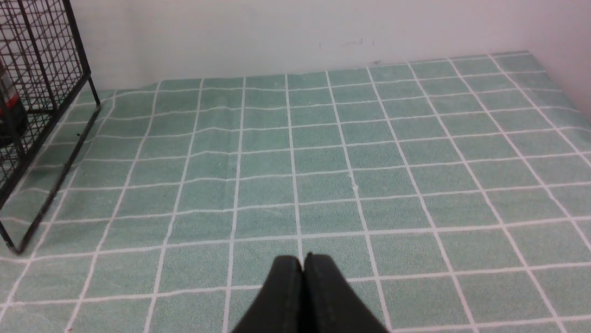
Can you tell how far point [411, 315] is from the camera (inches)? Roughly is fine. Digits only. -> 12
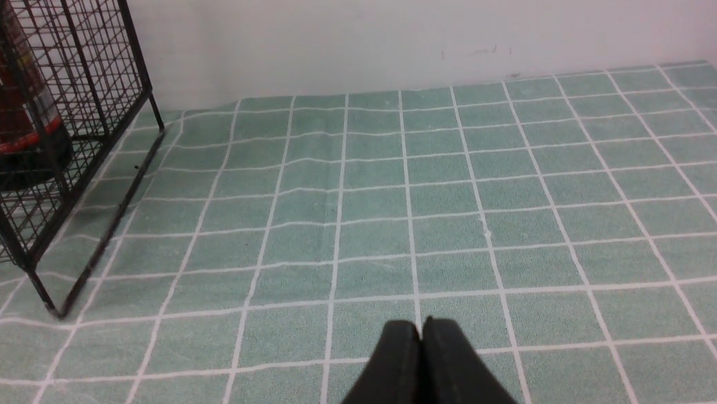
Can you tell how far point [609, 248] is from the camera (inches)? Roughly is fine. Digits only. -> 15
